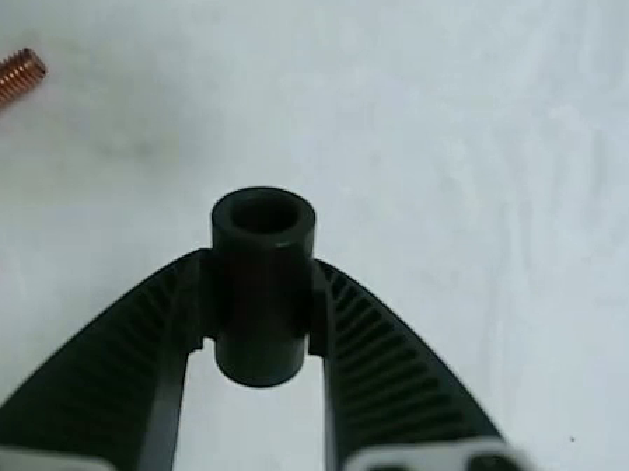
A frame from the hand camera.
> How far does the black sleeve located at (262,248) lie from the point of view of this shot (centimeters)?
11.6 cm
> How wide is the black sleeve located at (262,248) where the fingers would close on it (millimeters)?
21 mm
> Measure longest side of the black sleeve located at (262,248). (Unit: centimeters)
4.3 cm
